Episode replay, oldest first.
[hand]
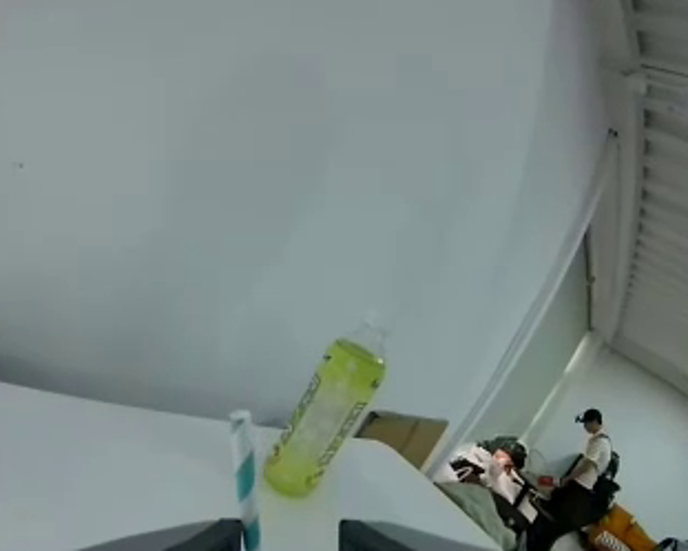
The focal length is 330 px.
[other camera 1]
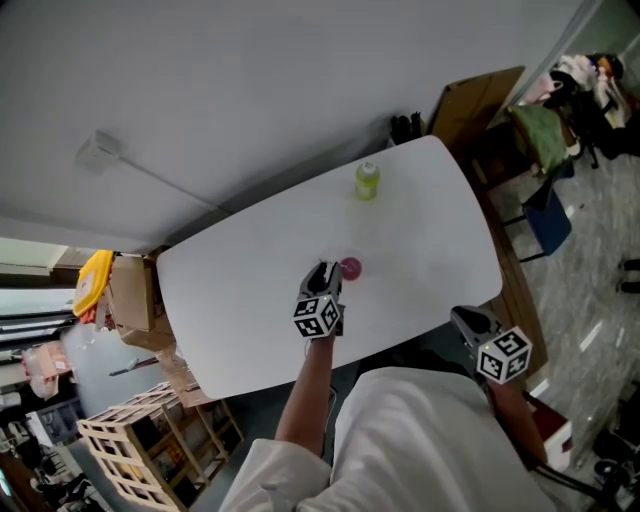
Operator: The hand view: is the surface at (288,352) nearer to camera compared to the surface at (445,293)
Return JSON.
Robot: {"estimate": true}
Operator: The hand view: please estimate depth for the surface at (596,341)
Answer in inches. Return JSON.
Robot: {"estimate_in": 175}
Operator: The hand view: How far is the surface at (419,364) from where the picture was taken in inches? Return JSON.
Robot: {"estimate_in": 37}
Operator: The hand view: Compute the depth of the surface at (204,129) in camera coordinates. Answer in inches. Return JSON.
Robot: {"estimate_in": 16}
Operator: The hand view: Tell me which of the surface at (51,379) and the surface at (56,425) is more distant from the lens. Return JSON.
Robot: {"estimate": "surface at (51,379)"}
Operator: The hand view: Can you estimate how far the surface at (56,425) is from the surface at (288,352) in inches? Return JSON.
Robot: {"estimate_in": 17}
